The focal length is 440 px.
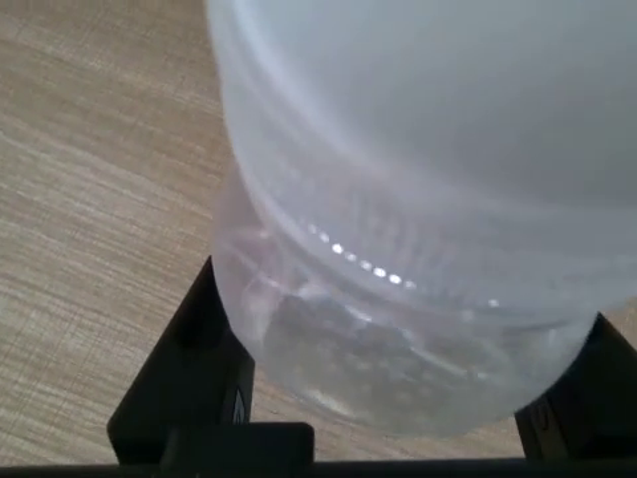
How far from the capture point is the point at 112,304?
0.21 m

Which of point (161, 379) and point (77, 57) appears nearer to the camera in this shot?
point (161, 379)

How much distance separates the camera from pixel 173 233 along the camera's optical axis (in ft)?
0.73

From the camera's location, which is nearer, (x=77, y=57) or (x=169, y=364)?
(x=169, y=364)

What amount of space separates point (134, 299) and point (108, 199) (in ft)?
0.18

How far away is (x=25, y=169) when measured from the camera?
0.735 feet

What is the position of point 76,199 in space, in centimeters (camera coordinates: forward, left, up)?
(22.2, 12.2, 2.0)

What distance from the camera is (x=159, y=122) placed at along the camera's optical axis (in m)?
0.24

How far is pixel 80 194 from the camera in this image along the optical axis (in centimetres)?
22.3

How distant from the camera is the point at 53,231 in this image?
0.705 ft

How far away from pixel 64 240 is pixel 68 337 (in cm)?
4.7

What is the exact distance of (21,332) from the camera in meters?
0.20

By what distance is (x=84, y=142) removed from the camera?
0.23 meters

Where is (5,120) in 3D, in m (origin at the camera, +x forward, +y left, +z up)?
(0.232, 0.165, 0.063)

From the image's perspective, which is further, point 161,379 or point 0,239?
point 0,239

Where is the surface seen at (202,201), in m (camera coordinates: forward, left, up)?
(0.229, 0.061, 0.020)

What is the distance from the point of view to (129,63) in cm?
25.3

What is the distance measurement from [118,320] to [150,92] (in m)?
0.13

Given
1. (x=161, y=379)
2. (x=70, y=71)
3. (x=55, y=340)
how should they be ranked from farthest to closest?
(x=70, y=71)
(x=55, y=340)
(x=161, y=379)

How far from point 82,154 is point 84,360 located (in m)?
0.11

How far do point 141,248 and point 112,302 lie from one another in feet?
0.09

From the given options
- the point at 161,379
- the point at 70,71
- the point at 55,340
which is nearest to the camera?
the point at 161,379

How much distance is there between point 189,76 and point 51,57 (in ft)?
0.25
